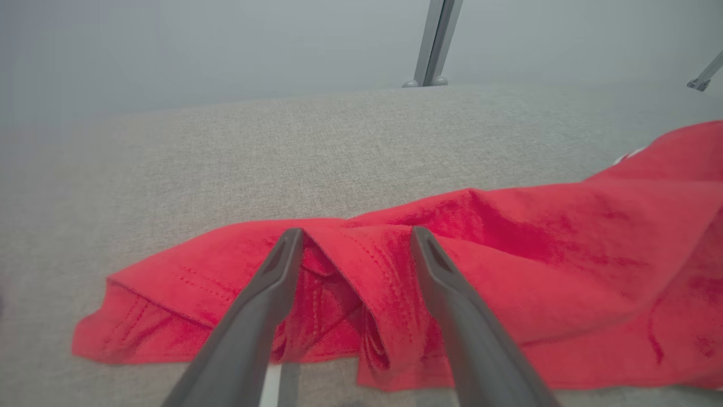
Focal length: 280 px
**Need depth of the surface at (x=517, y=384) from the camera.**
5.3 centimeters

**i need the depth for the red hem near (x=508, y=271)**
10.7 centimeters

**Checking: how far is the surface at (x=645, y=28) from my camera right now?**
64.5 centimeters

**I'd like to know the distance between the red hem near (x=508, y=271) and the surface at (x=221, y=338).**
10.0 centimeters

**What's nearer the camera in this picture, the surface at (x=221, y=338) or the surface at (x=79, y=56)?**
The surface at (x=221, y=338)

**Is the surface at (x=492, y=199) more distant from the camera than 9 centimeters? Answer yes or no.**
Yes

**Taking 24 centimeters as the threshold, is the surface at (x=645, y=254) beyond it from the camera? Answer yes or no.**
No

